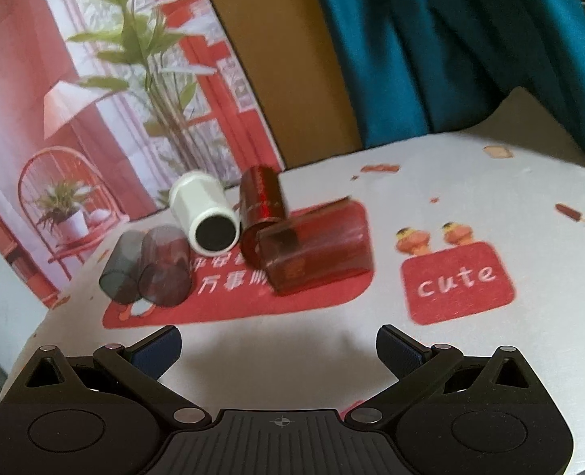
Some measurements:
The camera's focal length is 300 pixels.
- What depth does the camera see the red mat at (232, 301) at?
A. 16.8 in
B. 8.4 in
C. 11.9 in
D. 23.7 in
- C.
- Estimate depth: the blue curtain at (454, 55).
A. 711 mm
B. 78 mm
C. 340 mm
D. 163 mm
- C.
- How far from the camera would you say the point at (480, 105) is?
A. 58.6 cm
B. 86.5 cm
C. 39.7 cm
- C.
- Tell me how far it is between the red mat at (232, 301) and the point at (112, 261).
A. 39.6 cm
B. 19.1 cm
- B.
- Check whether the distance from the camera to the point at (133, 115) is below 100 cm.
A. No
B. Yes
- B.
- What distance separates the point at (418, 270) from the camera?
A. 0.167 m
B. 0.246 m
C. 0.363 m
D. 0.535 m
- B.
